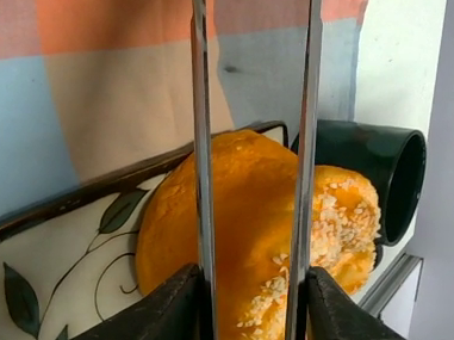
The fingertips would draw level with the bread near (254, 170) after a forward move of 0.080 metres.
